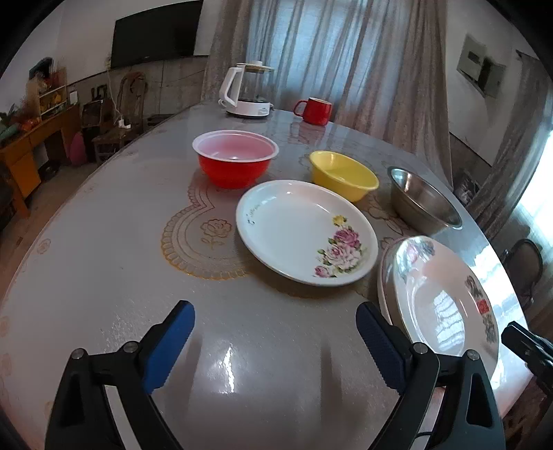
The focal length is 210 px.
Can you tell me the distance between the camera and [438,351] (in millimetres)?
157

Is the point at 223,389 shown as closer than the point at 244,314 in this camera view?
Yes

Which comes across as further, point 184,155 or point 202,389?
point 184,155

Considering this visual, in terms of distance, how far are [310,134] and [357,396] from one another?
57.9cm

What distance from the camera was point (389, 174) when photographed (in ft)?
1.01

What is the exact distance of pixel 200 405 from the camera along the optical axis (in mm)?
105

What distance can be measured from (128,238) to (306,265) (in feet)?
0.62

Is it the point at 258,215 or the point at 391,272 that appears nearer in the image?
the point at 391,272

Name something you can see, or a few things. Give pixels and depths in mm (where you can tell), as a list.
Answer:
- smaller rose plate (304, 228): 238 mm
- red mug (316, 111): 585 mm
- steel bowl (423, 201): 347 mm
- white kettle (246, 90): 486 mm
- round table (103, 260): 162 mm
- red bowl (234, 158)

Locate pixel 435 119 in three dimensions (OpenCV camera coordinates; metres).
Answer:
(1.445, -1.101, 1.253)

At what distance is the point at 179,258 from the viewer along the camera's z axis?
187 millimetres

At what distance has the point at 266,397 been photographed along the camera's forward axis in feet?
0.39

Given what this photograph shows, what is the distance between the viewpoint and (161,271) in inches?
6.78

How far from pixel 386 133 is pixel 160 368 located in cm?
200.6

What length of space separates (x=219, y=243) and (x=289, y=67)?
1779 millimetres

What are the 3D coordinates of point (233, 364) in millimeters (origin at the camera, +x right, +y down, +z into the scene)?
(-30, 88, 133)

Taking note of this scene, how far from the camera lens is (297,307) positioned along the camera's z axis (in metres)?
0.18

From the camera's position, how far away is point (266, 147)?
0.29m
